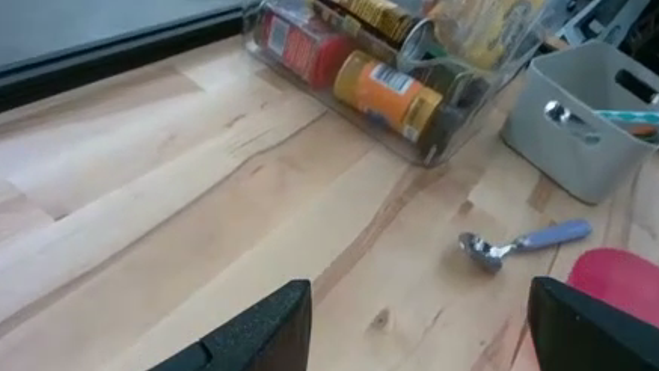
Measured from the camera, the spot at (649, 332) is 2.8 in away.
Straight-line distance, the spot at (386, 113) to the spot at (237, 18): 7.1 in.
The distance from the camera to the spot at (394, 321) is 11.7 in.
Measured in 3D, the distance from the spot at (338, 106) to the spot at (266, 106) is 2.5 in.
